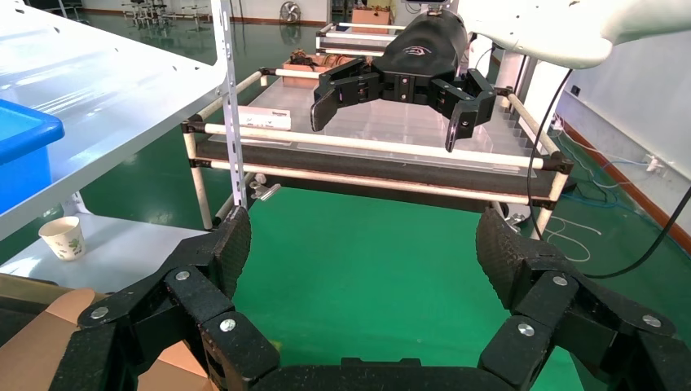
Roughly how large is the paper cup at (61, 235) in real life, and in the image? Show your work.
Physical size ~ 9.1 cm
Endpoints: (57, 219), (67, 259)
Size in the image = sqrt((67 - 57)**2 + (259 - 219)**2) = 41 px
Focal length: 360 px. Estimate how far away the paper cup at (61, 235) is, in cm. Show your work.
Distance = focal length * physical size / size in the image = 360 * 9.1 / 41 = 79.9 cm
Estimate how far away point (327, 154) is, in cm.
103.7
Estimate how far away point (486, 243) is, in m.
0.147
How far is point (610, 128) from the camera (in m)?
2.715
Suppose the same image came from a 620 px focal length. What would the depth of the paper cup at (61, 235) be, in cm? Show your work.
Distance = focal length * physical size / size in the image = 620 * 9.1 / 41 = 137.6 cm
